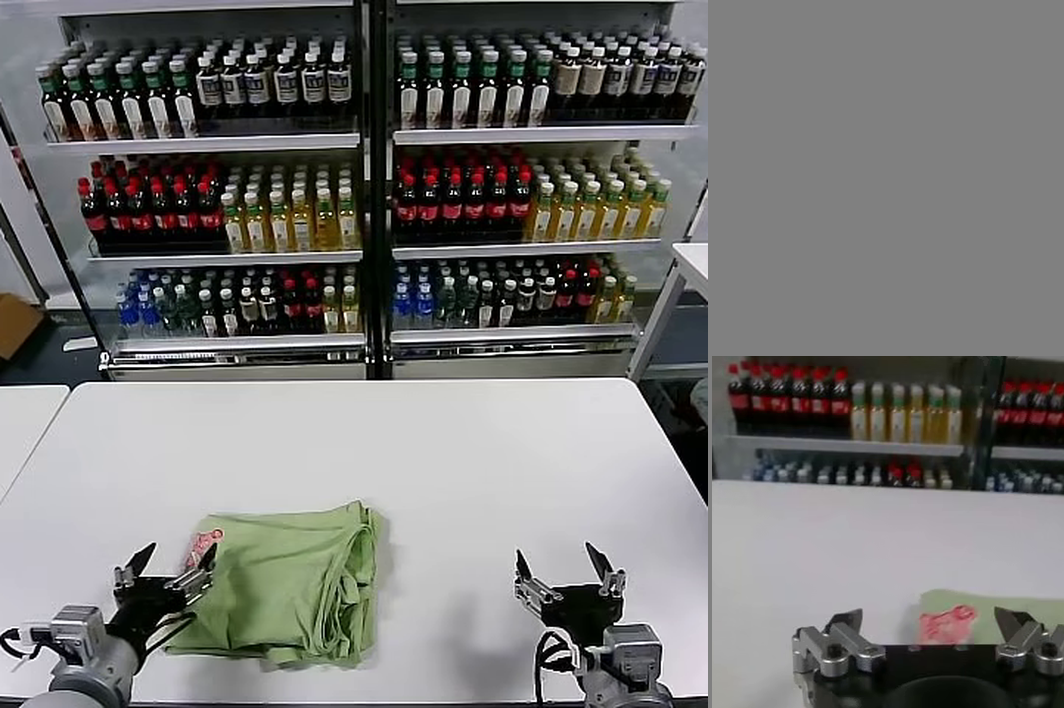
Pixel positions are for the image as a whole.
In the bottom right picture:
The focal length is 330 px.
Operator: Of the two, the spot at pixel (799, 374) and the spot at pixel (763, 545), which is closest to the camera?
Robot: The spot at pixel (763, 545)
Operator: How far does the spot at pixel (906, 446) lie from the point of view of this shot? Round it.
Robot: 1.24 m
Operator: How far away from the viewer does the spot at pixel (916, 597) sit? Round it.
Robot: 0.33 m
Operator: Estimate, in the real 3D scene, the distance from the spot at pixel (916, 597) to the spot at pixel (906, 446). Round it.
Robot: 0.99 m
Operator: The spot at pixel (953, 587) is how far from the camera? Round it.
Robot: 0.35 m
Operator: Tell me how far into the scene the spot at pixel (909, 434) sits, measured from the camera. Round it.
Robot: 1.25 m
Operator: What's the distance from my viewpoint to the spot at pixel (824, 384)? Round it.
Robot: 1.19 m
